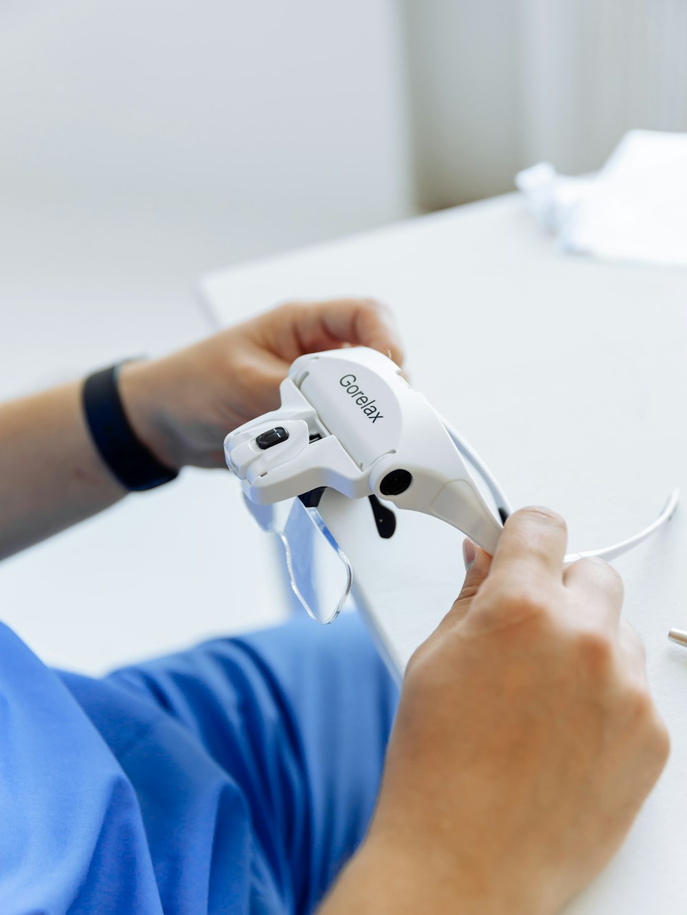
Depth of the clear plastic piece from the viewer? (in inches)
Answer:
20.4 inches.
Is it more than 40 inches from the camera to the black wristband?
Answer:
No.
In this picture, how far from the camera is point 419,617? (in inches)
Answer:
Close to 19.7 inches.
Tell me the distance from the viewpoint to point 536,656. (in inches)
Answer:
Roughly 16.8 inches.
How far does the camera sit from point 624,754? (in inches)
Answer:
Roughly 16.7 inches from the viewpoint.
So how far away from us is point 659,423 in this picture? (in inches)
Answer:
Point 659,423 sits about 22.5 inches away.
What is the Euclidean distance between the clear plastic piece at 309,555 and the black wristband at 119,436? (in inches)
Answer:
I'd say 6.4 inches.
